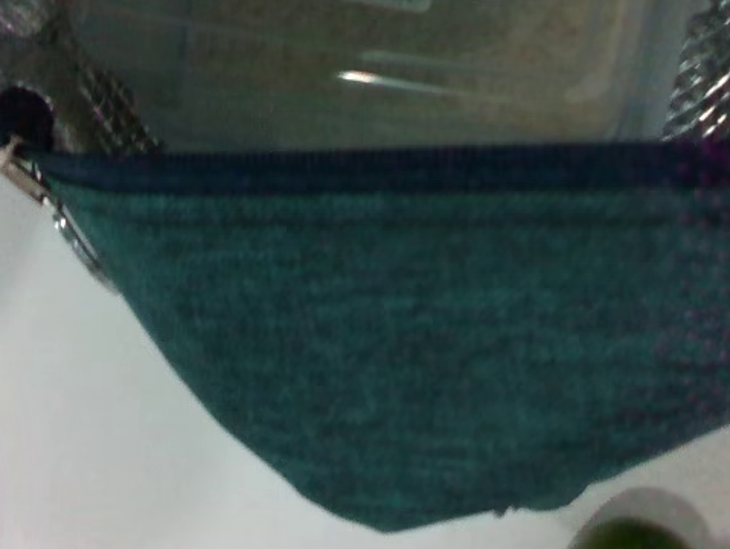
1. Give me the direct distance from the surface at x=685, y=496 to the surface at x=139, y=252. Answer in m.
0.16 m
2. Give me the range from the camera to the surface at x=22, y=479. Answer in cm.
29 cm
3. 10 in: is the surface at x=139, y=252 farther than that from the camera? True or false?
False
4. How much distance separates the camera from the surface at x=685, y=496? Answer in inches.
9 in
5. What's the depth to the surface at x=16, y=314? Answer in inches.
11 in
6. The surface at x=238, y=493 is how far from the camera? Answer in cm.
26 cm
